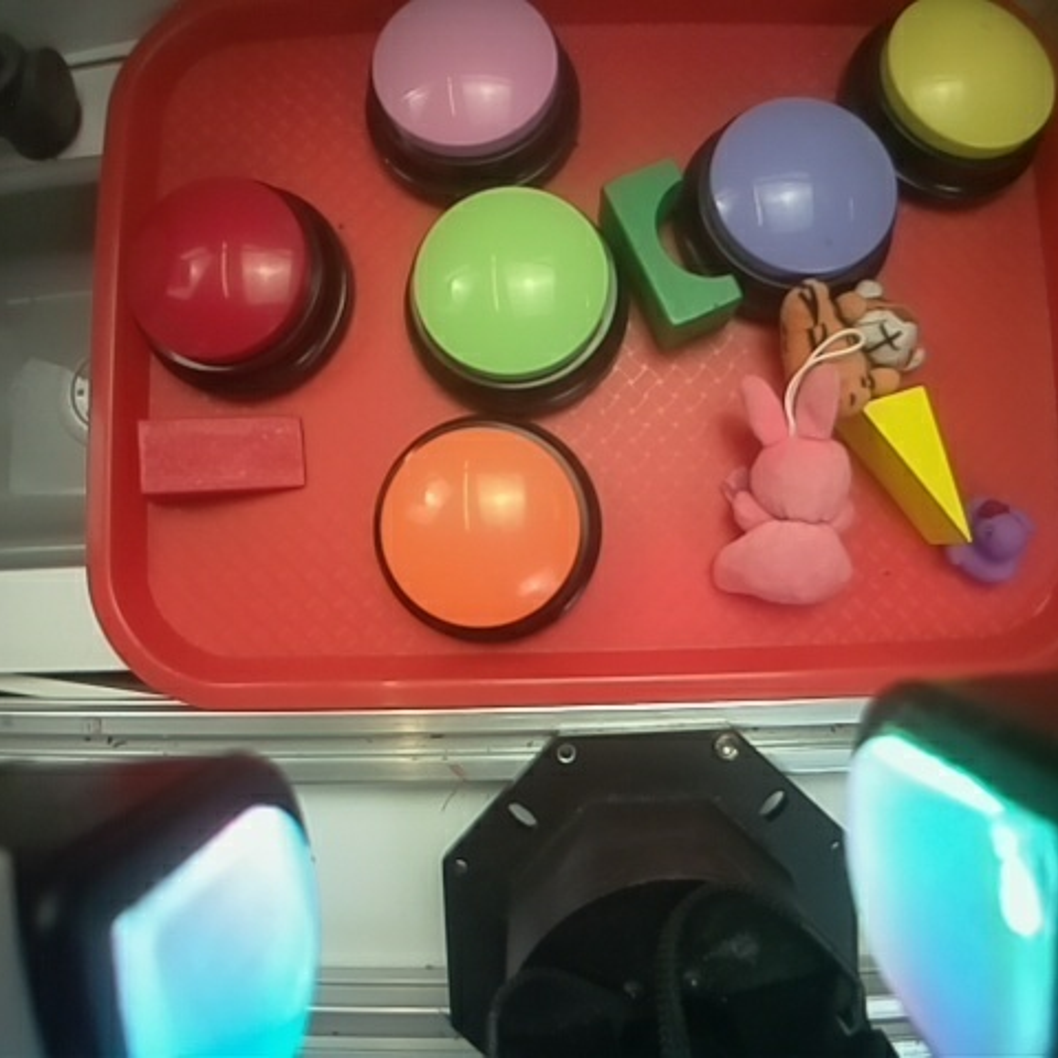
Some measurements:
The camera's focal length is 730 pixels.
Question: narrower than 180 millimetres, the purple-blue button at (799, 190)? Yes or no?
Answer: Yes.

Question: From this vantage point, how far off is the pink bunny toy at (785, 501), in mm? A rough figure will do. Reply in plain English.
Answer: From where the picture was taken, the pink bunny toy at (785, 501) is about 259 millimetres away.

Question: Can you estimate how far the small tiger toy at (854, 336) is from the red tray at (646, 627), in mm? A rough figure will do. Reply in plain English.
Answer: The distance separating the red tray at (646, 627) and the small tiger toy at (854, 336) is roughly 135 millimetres.

